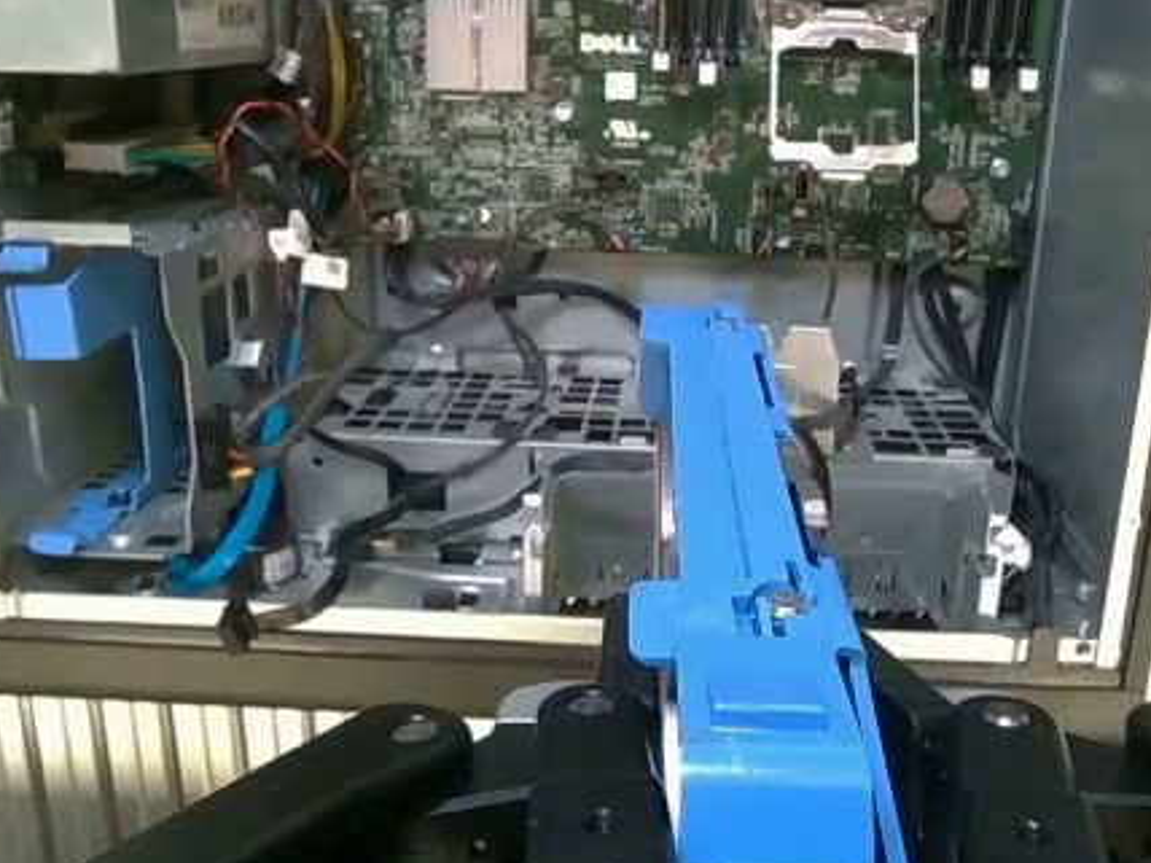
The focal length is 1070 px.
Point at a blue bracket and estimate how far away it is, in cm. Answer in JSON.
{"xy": [791, 832], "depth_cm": 9.8}
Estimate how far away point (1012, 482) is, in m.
0.429
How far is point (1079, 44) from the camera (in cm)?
43.7
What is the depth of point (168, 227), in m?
0.382
